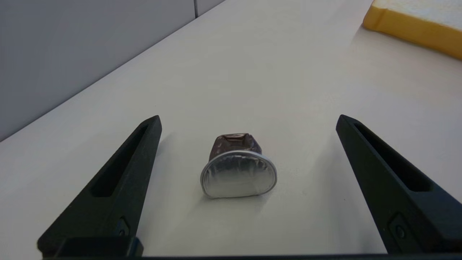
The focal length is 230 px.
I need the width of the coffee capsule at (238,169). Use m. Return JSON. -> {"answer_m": 0.031}
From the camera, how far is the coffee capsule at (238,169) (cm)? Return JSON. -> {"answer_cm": 10.7}
